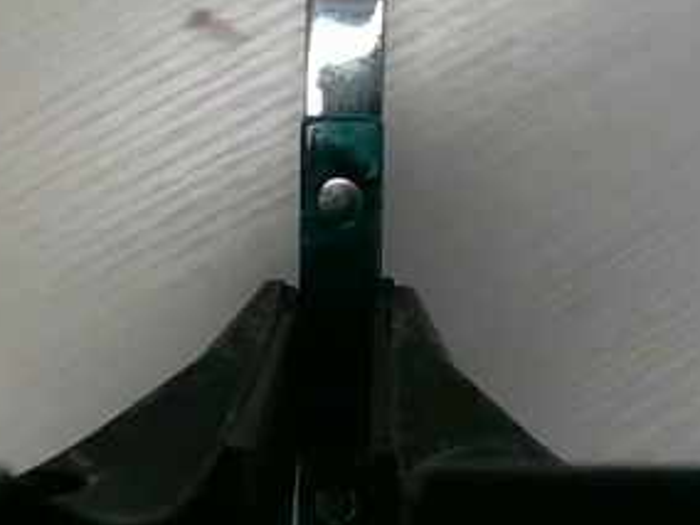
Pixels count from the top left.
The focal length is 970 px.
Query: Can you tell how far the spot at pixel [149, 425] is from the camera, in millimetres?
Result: about 92 millimetres
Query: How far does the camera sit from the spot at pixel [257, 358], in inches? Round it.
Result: about 4 inches
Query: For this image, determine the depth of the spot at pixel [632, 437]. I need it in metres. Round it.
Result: about 0.17 metres
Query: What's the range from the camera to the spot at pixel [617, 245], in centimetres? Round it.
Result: about 16 centimetres
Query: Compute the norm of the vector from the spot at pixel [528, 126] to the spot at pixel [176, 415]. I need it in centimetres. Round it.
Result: about 9 centimetres
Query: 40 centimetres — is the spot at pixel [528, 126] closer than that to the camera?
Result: yes
